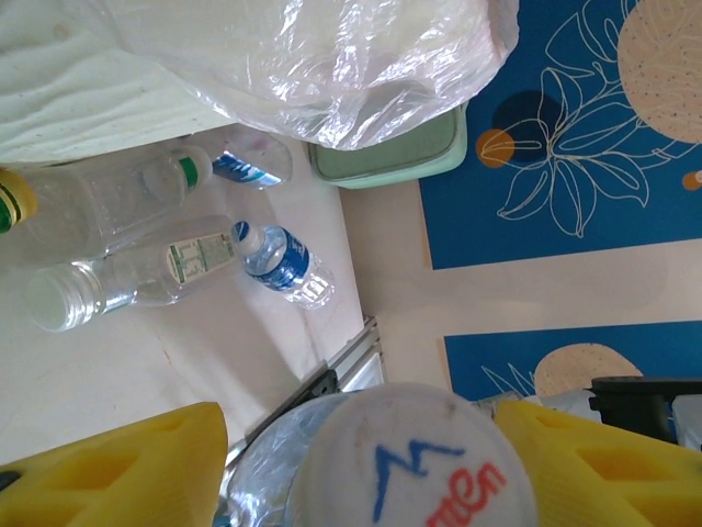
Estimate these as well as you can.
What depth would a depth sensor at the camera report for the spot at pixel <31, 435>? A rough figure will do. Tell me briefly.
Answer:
It's 27 centimeters away.
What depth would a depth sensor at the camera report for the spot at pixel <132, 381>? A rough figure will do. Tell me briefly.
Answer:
It's 34 centimeters away.
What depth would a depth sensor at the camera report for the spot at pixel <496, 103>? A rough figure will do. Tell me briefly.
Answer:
It's 69 centimeters away.
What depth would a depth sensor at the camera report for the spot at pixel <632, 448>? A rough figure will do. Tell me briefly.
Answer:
It's 7 centimeters away.
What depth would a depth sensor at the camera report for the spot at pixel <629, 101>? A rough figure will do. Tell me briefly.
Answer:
It's 62 centimeters away.
